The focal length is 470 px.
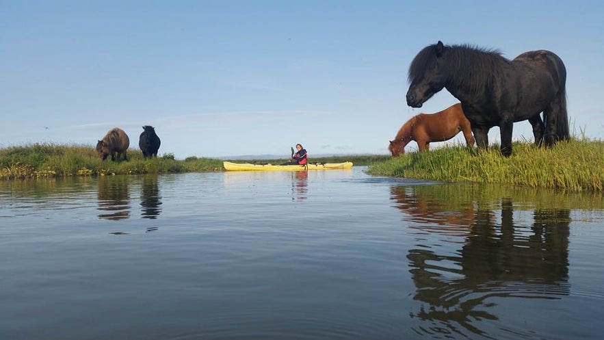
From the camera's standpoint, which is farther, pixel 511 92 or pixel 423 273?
pixel 511 92

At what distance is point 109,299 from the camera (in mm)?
2291

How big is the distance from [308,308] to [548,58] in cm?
1134

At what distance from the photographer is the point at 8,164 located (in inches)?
872

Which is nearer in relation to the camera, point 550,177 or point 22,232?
point 22,232

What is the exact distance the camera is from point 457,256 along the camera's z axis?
10.1 feet

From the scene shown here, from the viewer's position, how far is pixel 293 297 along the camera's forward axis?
7.39 ft

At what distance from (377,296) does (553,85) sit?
10.5m

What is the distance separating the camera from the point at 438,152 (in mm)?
12828

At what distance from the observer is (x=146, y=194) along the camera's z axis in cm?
963

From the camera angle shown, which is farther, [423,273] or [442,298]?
[423,273]

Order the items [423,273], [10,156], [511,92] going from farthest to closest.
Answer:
[10,156] > [511,92] > [423,273]

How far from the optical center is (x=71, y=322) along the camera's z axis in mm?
1975

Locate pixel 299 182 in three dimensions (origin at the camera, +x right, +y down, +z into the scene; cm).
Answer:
(-8, 37, 1405)

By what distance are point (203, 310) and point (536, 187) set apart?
27.5 ft

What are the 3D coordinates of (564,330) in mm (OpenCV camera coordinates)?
(997, 608, 1776)

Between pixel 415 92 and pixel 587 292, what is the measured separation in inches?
297

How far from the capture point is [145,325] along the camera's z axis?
191cm

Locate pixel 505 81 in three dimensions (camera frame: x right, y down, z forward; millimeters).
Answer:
(4220, -1827, 9688)

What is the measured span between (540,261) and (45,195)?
976cm

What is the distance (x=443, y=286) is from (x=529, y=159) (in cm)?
808

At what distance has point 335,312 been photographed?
79.6 inches

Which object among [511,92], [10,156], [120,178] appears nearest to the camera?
[511,92]
